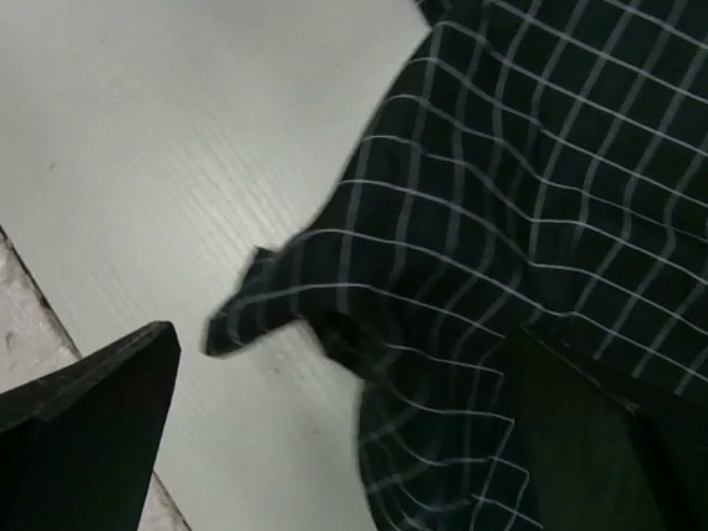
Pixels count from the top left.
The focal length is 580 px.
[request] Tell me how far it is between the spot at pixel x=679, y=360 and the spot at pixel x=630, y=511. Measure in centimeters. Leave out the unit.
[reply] 16.6
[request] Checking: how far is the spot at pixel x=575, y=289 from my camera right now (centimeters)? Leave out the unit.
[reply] 22.7
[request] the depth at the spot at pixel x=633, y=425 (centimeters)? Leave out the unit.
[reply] 8.3
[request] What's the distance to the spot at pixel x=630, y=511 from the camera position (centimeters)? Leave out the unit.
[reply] 8.4
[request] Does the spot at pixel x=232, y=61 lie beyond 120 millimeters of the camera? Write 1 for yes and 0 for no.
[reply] 1
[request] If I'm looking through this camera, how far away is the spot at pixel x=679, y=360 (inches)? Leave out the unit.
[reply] 8.9
